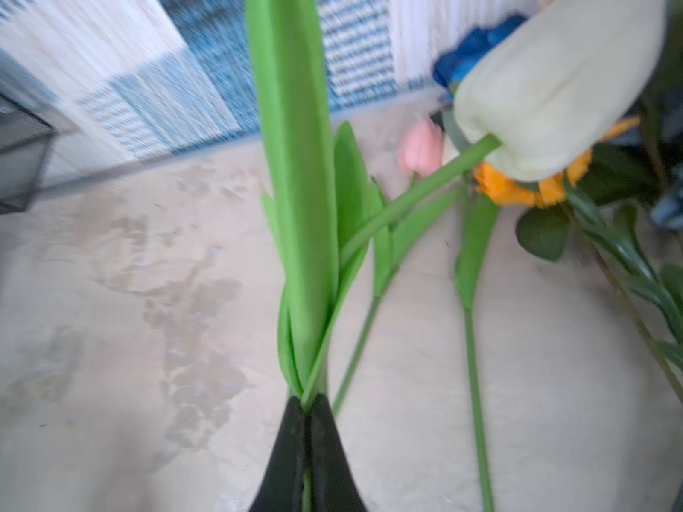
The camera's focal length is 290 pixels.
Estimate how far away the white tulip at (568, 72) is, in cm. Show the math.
True size ≈ 4.2 cm
Edge pixels: (525, 22), (613, 123)
Size in the image = √((613 - 525)² + (123 - 22)²) = 134 px
Depth = focal length × true size / size in the image = 290 × 4.2 / 134 = 9.1 cm
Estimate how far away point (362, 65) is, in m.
0.320
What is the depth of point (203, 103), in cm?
37.9
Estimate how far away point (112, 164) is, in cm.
49.3
